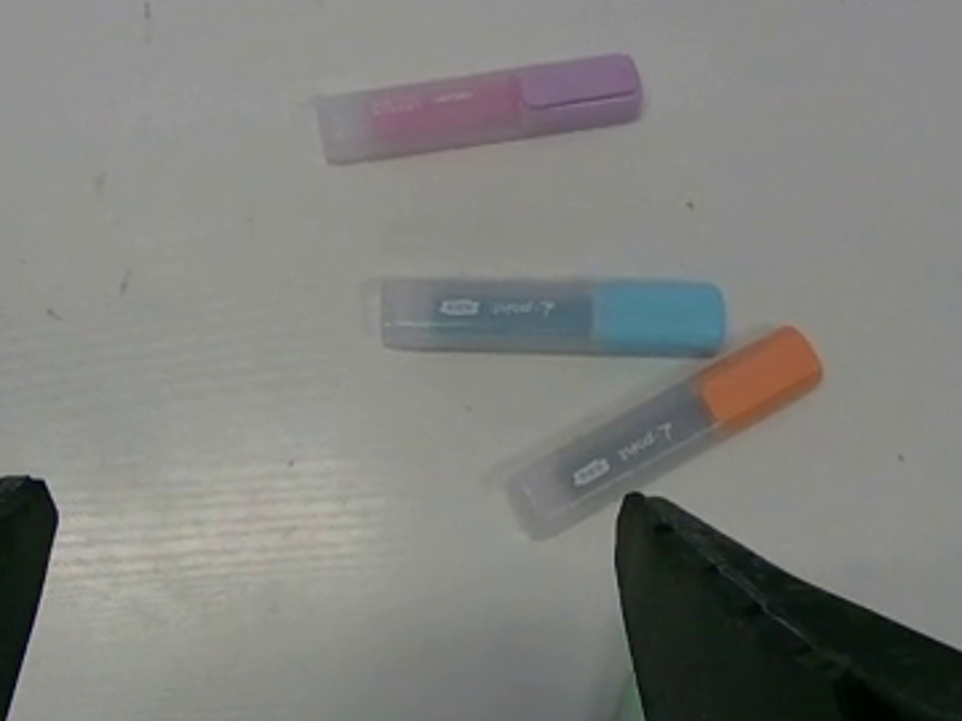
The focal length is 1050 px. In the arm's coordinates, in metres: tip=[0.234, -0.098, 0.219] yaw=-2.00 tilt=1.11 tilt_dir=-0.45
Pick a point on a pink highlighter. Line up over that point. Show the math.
Pink highlighter: at (525, 102)
Going straight down, the gripper lands at: (327, 586)
Gap right in the picture ≈ 0.067 m
Gap up in the picture ≈ 0.169 m
Picture right, in the arm's axes = (cos(yaw), sin(yaw)) = (cos(-2.00), sin(-2.00)) = (-0.416, -0.909)
Picture up, in the arm's axes = (-sin(yaw), cos(yaw)) = (0.909, -0.416)
Move = gap right * picture right + gap up * picture up = 0.067 * (-0.416, -0.909) + 0.169 * (0.909, -0.416) = (0.126, -0.131) m
Goal = tip + move = (0.234, -0.098) + (0.126, -0.131) = (0.360, -0.229) m
Distance to move = sqrt(0.126^2 + (-0.131)^2) = 0.182 m
Already lined up (within 0.02 m)? 0.182 >= 0.02, so no
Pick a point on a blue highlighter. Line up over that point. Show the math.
Blue highlighter: at (455, 316)
Going straight down, the gripper lands at: (327, 586)
Gap right in the picture ≈ 0.042 m
Gap up in the picture ≈ 0.093 m
Picture right, in the arm's axes = (cos(yaw), sin(yaw)) = (cos(-2.00), sin(-2.00)) = (-0.416, -0.909)
Picture up, in the arm's axes = (-sin(yaw), cos(yaw)) = (0.909, -0.416)
Move = gap right * picture right + gap up * picture up = 0.042 * (-0.416, -0.909) + 0.093 * (0.909, -0.416) = (0.067, -0.077) m
Goal = tip + move = (0.234, -0.098) + (0.067, -0.077) = (0.301, -0.175) m
Distance to move = sqrt(0.067^2 + (-0.077)^2) = 0.102 m
Already lined up (within 0.02 m)? 0.102 >= 0.02, so no
